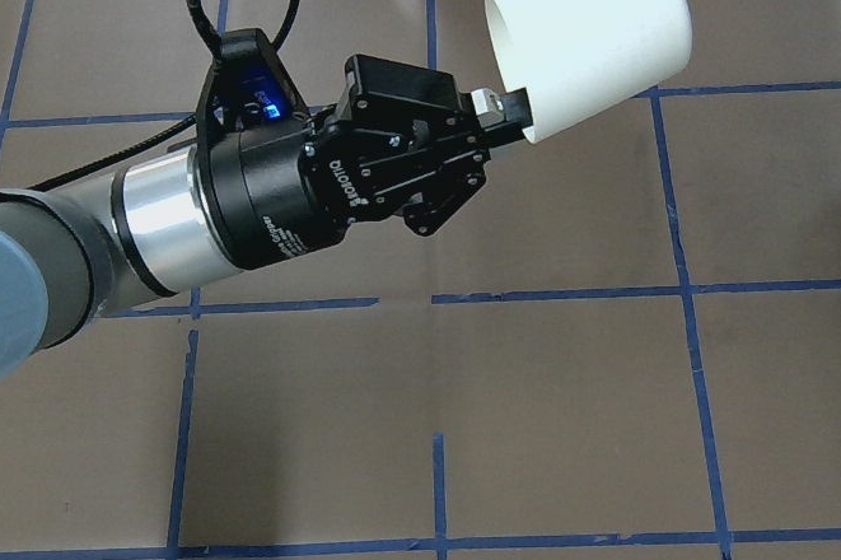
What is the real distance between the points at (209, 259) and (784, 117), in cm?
71.3
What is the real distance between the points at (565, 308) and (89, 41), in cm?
64.2
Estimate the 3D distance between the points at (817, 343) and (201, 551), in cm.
60.2
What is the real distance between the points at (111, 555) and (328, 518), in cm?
19.8
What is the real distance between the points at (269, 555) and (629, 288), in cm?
42.4
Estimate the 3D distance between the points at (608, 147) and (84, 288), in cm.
64.4
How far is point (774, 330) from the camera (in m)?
0.85
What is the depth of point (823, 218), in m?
0.90
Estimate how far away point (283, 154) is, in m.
0.45
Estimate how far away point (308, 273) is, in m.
0.91
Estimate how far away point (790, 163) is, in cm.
92.5
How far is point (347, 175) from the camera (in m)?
0.47
